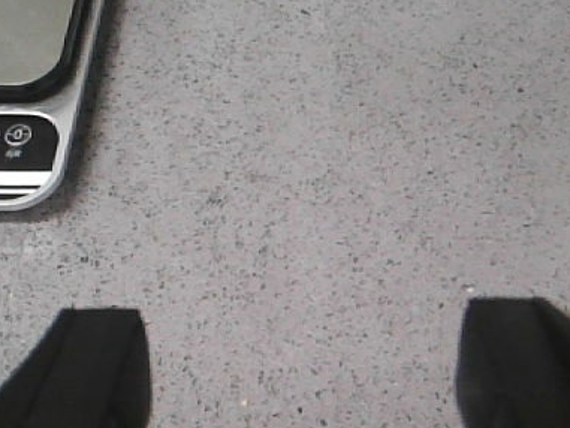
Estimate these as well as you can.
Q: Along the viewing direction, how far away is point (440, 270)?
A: Roughly 12.9 in.
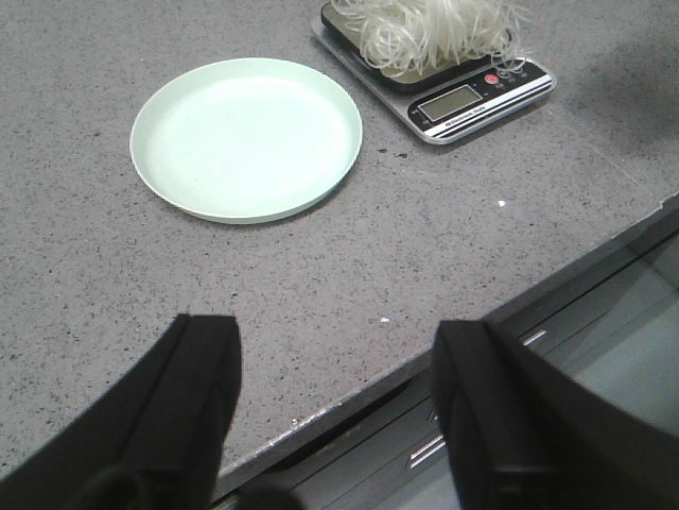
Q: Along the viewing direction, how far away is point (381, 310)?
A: Roughly 13.6 in.
